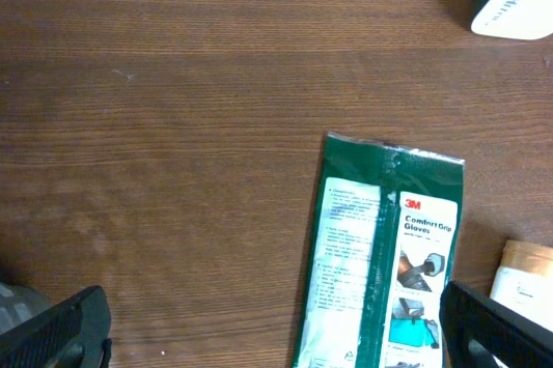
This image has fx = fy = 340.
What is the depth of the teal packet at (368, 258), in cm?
31.8
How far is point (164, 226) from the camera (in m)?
0.309
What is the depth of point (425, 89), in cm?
34.9
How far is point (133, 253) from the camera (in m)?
0.303
